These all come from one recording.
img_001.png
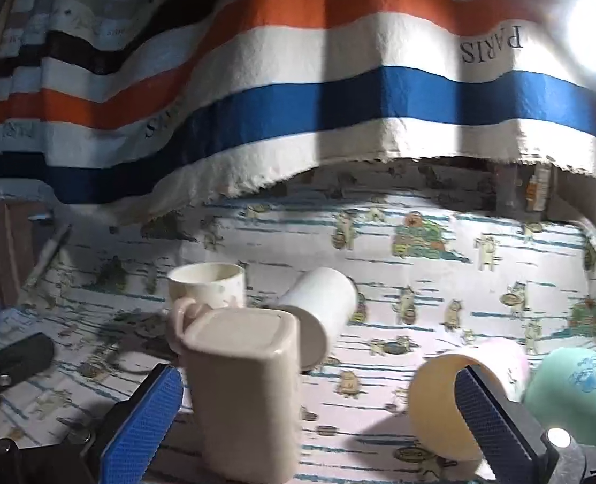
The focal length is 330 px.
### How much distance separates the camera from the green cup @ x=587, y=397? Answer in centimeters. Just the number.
12.5

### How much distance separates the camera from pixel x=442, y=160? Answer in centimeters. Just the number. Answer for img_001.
53.4

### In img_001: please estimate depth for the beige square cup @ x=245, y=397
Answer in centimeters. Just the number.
15.6

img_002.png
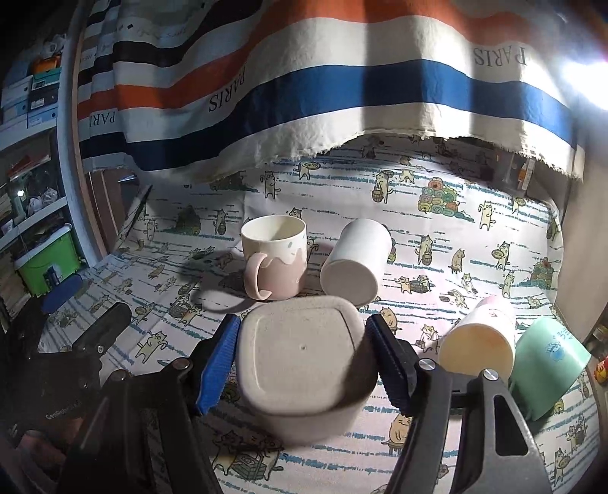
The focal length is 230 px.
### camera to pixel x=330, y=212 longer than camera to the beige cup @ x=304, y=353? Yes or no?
Yes.

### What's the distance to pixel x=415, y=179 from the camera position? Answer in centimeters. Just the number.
32.5

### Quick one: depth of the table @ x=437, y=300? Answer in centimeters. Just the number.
28.6

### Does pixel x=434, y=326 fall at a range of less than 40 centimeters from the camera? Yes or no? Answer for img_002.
Yes.

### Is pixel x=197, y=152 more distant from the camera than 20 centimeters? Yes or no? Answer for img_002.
Yes.

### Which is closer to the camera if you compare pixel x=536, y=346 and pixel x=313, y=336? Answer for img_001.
pixel x=313, y=336

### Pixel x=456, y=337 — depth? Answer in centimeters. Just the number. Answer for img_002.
16.4

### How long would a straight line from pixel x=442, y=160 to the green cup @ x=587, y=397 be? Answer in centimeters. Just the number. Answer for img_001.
48.2

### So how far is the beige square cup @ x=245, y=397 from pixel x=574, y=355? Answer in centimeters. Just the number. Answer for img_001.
22.2

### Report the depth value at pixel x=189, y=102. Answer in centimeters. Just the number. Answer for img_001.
36.5

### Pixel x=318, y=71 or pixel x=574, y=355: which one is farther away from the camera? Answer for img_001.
pixel x=318, y=71

